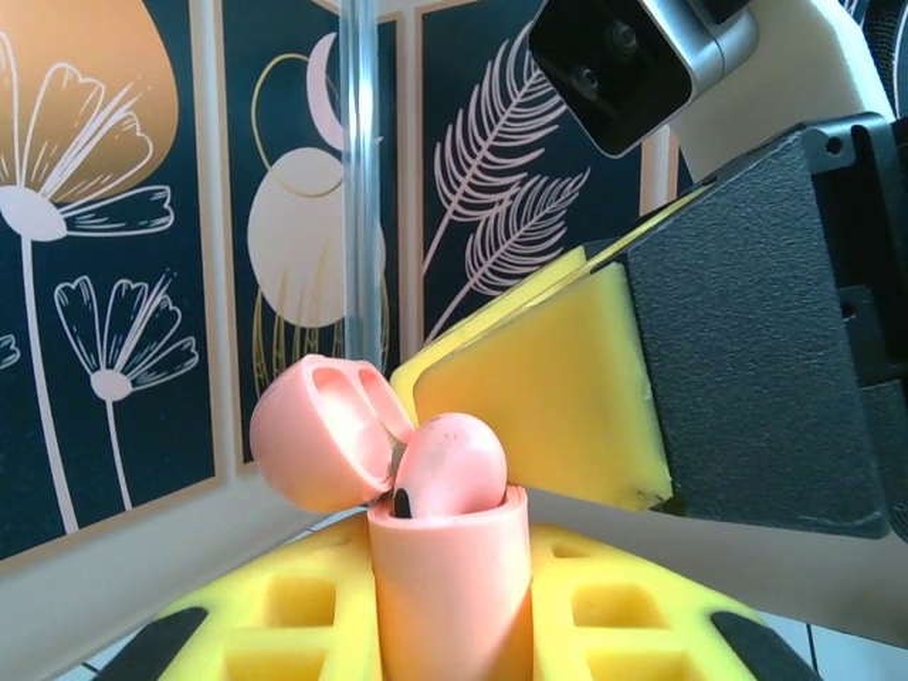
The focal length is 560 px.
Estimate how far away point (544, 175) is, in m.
0.73
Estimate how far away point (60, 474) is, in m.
0.52
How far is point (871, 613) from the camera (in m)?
0.62
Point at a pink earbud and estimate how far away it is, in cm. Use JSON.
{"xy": [451, 474], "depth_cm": 7.0}
